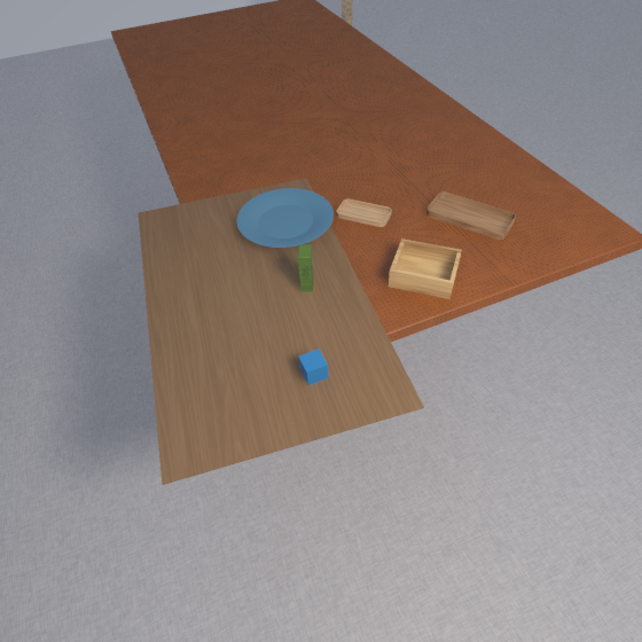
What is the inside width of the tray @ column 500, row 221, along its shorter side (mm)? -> 76
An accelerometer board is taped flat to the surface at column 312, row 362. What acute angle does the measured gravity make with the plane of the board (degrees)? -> 89
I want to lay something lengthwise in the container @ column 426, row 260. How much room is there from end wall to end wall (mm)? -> 99
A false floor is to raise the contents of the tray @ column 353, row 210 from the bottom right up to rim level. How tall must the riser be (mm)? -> 8
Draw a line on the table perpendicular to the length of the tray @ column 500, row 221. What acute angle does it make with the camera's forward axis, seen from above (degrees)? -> 33
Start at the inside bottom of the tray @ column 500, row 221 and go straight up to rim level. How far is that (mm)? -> 13
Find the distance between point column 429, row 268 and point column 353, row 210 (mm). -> 236
